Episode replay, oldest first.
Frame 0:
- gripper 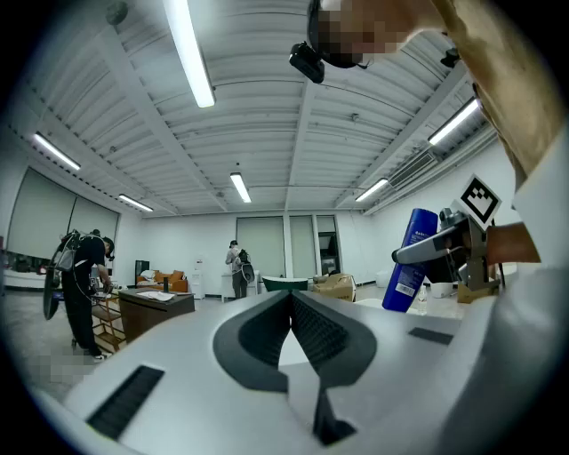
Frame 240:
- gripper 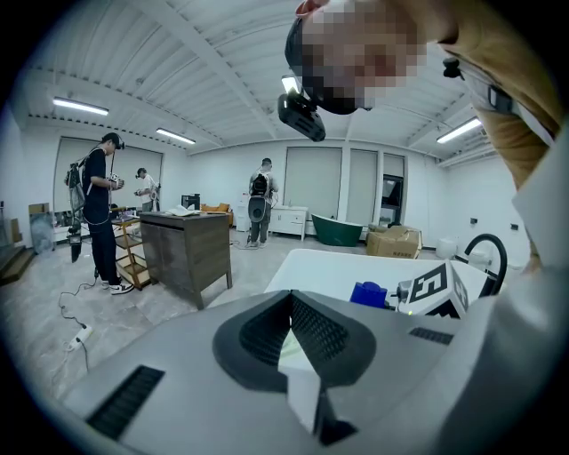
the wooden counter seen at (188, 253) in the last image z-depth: 0.77 m
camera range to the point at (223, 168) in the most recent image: 3.92 m
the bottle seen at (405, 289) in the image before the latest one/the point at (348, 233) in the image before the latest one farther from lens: the point at (348, 233) in the image before the latest one
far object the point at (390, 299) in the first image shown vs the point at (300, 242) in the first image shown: the point at (300, 242) in the first image shown
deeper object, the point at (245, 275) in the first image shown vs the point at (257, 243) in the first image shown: the point at (257, 243) in the first image shown
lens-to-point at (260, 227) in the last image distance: 2.61 m
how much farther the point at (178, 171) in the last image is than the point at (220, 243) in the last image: 2.77 m
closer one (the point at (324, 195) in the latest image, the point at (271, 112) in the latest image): the point at (271, 112) in the latest image
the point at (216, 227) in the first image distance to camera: 3.99 m
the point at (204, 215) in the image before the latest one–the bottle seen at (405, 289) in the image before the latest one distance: 4.88 m
